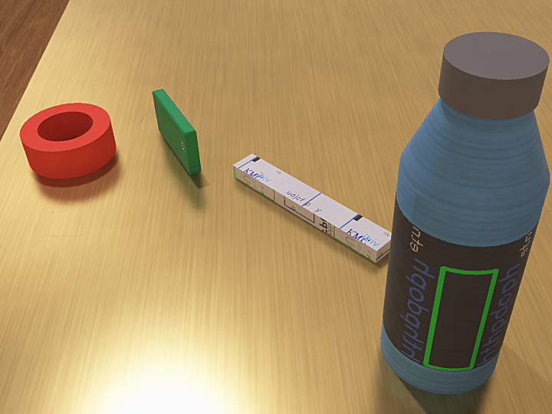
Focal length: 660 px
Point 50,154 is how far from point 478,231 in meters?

0.25

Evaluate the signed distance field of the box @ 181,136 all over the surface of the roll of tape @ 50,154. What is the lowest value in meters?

0.03

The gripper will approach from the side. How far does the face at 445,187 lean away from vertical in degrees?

23

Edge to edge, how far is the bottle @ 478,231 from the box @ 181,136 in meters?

0.14

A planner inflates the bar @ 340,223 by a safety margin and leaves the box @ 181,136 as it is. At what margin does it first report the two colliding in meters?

0.02

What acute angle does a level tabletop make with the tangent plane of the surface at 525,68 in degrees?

0

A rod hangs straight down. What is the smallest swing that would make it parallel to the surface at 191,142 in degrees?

0

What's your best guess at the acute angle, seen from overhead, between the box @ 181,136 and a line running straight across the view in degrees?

63

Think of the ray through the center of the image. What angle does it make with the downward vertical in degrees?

50

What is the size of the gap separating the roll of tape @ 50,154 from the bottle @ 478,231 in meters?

0.19

